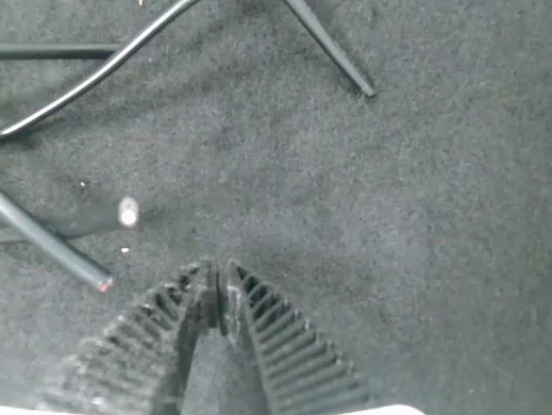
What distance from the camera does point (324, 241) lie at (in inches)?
5.45

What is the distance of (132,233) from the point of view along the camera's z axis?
0.137m

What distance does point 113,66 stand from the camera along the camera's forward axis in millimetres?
138

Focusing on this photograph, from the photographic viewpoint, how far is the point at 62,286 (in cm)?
13.6

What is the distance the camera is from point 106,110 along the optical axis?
0.458 feet

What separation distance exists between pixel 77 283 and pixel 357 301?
8.0cm

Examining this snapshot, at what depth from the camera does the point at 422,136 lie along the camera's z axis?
0.142 metres

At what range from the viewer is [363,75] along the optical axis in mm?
142

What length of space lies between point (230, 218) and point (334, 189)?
0.102 feet

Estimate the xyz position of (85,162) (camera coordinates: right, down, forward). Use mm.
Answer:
(-56, -13, 139)

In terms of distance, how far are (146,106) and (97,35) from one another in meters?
0.026

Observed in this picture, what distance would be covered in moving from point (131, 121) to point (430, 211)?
9.0cm

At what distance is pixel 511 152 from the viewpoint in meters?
0.140

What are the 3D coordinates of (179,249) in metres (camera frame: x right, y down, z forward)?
(-0.028, 0.012, 0.137)

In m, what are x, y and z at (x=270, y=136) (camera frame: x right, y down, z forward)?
(-0.002, -0.021, 0.140)

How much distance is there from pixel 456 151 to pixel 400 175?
0.057 ft

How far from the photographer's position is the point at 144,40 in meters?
0.138
